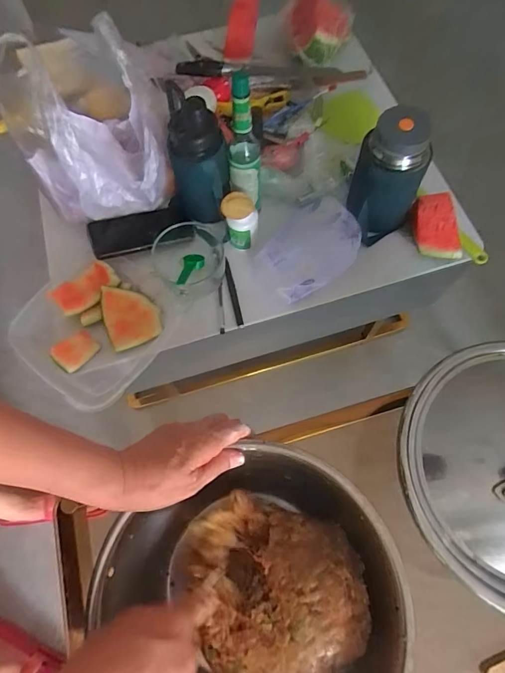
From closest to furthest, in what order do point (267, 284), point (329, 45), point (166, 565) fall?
point (166, 565) → point (267, 284) → point (329, 45)

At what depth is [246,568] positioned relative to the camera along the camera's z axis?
406 mm

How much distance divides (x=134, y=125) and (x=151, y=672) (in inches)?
25.26

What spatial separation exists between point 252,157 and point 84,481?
0.480 m

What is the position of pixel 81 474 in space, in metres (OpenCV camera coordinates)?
(-0.131, 0.106, 0.305)

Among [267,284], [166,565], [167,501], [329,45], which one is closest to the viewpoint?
[167,501]

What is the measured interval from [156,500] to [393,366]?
796 mm

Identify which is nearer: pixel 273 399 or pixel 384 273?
pixel 384 273

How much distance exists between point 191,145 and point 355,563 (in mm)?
545

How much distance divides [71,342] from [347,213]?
1.516 feet

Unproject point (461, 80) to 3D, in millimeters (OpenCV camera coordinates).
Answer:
(555, -680, 1055)

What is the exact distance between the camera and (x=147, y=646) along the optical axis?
270 millimetres

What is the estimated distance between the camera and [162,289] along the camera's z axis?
2.092 feet

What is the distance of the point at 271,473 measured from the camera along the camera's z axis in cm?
44.7

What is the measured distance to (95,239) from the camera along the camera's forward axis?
0.697 m

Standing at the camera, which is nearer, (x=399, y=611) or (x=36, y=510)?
(x=399, y=611)

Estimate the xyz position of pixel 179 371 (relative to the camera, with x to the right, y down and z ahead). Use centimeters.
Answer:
(-14.0, 6.6, 75.6)

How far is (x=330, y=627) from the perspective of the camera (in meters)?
0.343

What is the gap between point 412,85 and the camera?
4.032ft

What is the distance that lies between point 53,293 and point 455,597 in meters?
0.932

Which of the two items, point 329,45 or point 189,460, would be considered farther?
point 329,45

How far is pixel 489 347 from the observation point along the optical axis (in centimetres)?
41.7

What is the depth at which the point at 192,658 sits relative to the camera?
283 millimetres
